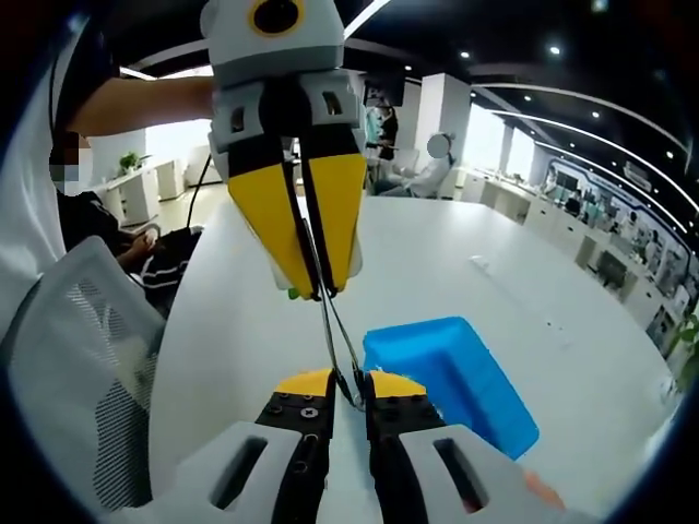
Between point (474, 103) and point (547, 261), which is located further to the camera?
point (474, 103)

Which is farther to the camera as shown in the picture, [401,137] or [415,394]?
[401,137]

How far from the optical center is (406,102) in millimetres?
3386

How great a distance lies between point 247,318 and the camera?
0.271 m

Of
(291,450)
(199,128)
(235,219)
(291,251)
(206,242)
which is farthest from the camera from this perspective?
(199,128)

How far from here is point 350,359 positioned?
0.784ft

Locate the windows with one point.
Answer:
(164, 141)

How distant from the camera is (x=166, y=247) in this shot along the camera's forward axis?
708mm

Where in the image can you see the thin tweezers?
(330, 333)

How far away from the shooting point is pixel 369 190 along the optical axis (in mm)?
2423

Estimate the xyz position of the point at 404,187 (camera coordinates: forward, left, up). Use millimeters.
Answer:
(2025, -489, 744)

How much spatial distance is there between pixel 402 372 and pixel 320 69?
27.5 centimetres

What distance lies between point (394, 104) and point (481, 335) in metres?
1.825

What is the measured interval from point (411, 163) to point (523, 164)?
11.121ft

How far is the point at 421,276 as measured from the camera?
394 millimetres

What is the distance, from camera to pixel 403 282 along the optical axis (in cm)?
37.6

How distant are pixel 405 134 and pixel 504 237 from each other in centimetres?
385.5

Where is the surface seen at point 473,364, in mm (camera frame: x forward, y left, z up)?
(206, -129, -103)

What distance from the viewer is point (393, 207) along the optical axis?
0.727 metres
